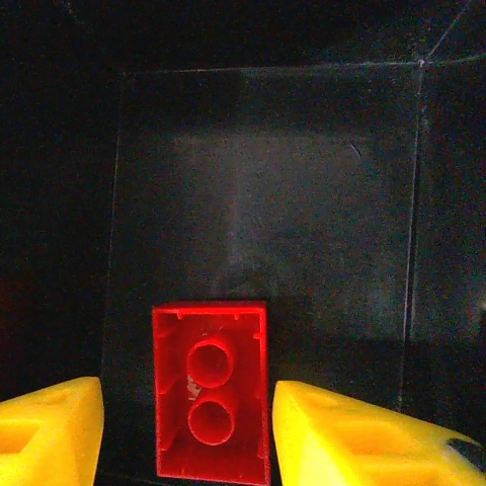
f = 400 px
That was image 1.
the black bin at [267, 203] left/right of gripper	right
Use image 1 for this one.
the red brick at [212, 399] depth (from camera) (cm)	10.8
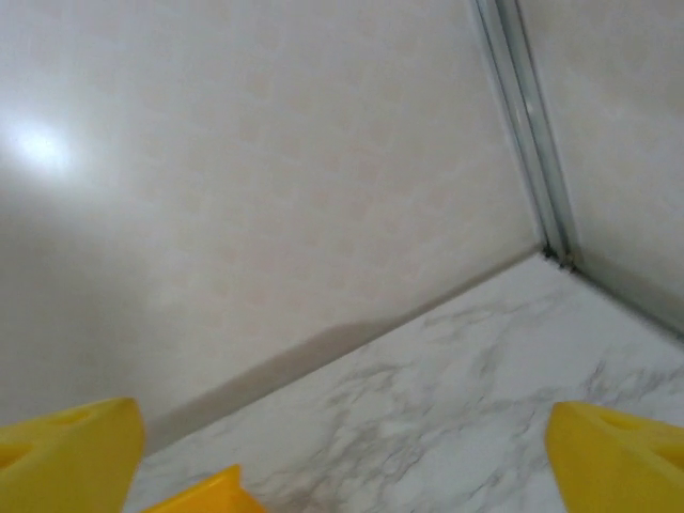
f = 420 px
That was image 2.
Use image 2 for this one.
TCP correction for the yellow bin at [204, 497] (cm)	12.2 left, then 26.7 down
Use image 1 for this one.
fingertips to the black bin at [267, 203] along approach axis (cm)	5.3
